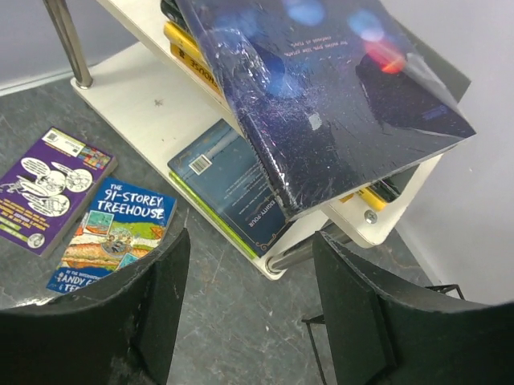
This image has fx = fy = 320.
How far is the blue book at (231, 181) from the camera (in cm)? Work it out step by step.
True size ~ 20.7 cm
Endpoints: (193, 142), (282, 234)
Size in the image = sqrt((282 - 193)**2 + (234 - 142)**2) = 128 px
Depth = focal length * true size / size in the image = 320 * 20.7 / 128 = 51.8 cm
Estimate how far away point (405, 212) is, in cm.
67.7
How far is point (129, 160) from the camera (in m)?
0.589
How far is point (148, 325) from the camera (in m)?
0.089
